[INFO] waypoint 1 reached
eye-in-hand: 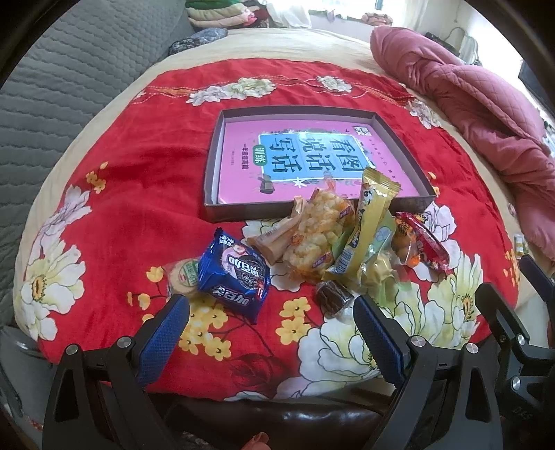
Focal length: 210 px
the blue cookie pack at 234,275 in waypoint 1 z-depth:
168 millimeters
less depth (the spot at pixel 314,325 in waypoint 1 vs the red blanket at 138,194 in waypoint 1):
the spot at pixel 314,325 in waypoint 1
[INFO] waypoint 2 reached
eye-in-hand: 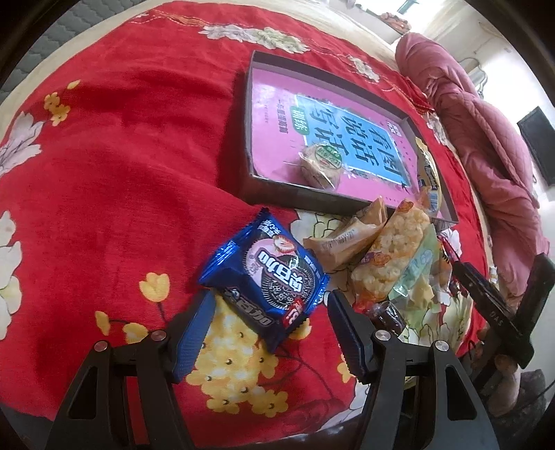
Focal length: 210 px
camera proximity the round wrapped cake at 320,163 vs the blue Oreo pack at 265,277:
the blue Oreo pack
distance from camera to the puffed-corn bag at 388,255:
134 millimeters
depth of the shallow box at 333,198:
150 millimeters
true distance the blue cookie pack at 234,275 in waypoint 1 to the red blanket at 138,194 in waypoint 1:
207 millimeters
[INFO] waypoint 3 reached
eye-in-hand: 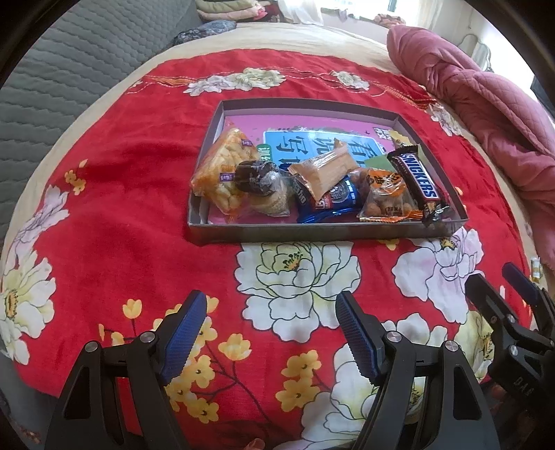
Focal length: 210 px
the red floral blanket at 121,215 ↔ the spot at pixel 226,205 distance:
115 millimeters
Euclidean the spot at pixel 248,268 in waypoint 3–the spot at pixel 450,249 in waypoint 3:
226 millimeters
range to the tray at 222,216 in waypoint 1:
229 millimeters
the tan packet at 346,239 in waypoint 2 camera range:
147 millimeters
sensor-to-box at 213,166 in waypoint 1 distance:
263 millimeters
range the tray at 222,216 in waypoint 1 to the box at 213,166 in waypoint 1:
81 millimeters
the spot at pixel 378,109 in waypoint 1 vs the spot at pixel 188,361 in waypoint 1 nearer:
the spot at pixel 188,361 in waypoint 1
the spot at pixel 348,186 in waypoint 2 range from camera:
198 millimeters
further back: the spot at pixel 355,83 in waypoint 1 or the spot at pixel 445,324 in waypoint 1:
the spot at pixel 355,83 in waypoint 1
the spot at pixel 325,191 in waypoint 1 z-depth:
186 millimeters
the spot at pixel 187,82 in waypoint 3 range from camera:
352 millimeters
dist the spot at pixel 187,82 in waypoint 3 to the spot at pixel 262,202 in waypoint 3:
400 millimeters
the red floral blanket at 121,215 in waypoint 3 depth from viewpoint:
179 millimeters
